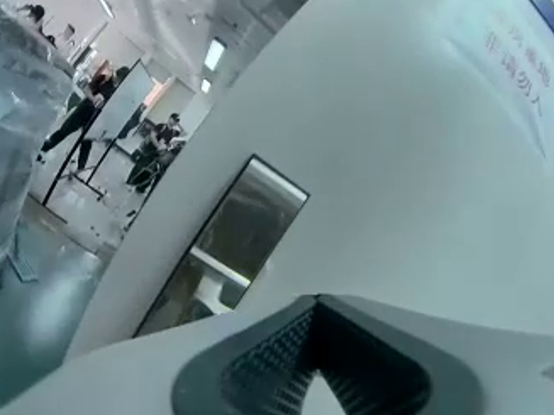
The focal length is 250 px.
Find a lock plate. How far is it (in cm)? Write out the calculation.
Location: (238, 236)
Opposite edges: (194, 242), (252, 281)
Span in the image = √((252 - 194)² + (281 - 242)²) = 70 px
True span ≈ 6.6 cm
Depth = focal length · true span / span in the image = 250 · 6.6 / 70 = 23.6 cm
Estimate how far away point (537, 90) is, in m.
0.343
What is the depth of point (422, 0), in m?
0.295
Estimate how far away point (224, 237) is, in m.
0.230
